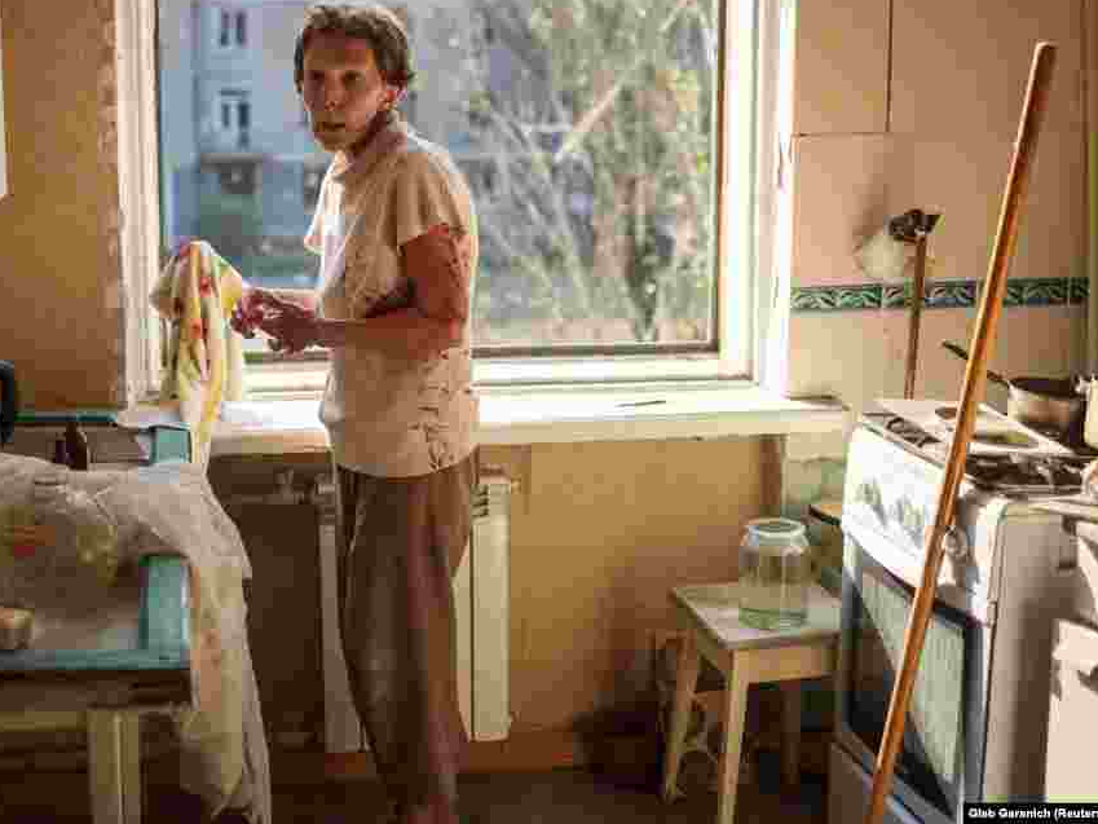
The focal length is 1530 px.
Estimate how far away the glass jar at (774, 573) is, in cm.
279.9
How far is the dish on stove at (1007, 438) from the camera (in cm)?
243.9
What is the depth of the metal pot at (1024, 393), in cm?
246.5
